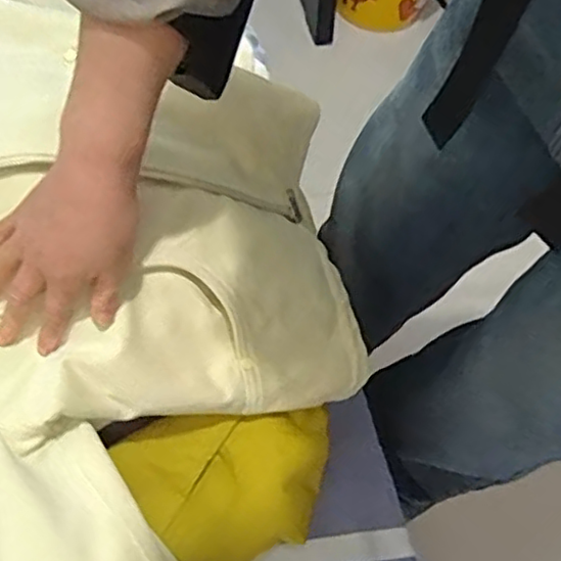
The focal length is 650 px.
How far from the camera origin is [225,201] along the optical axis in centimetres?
52.8

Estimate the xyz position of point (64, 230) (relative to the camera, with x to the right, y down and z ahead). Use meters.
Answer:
(-0.135, -0.032, 0.398)

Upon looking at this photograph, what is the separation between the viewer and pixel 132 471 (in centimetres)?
50.0

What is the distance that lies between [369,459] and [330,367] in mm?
128

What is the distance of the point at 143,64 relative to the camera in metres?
0.358

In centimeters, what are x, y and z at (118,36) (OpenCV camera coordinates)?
(-8.5, -12.5, 34.6)

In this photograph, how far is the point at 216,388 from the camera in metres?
0.496

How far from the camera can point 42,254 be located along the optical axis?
410mm

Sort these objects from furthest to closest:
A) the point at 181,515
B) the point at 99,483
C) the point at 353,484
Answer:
the point at 353,484 > the point at 181,515 > the point at 99,483

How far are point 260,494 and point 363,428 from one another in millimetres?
152

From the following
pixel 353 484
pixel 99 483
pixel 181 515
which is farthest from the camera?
pixel 353 484

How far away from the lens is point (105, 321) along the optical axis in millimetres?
442

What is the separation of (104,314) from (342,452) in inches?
10.81

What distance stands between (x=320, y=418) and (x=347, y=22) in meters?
1.199

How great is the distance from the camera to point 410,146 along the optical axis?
0.587 meters

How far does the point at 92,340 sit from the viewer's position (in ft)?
1.488

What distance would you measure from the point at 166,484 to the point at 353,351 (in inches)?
7.29

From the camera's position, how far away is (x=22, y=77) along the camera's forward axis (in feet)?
1.641

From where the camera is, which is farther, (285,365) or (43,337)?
(285,365)

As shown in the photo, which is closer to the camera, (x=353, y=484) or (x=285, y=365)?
(x=285, y=365)

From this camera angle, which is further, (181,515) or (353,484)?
(353,484)

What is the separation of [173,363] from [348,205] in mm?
284

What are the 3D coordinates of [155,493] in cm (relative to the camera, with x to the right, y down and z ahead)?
(-9.9, 17.1, 50.0)
